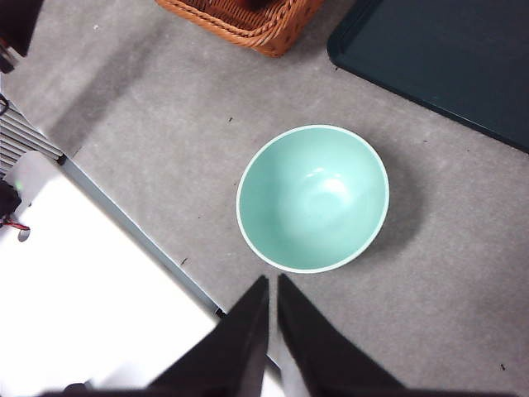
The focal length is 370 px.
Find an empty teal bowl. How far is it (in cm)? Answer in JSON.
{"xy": [312, 198], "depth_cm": 34.2}
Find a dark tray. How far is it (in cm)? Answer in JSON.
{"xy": [446, 58], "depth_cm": 33.8}
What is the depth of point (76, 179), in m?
0.464
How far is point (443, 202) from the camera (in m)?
0.303
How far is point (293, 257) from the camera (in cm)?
30.4
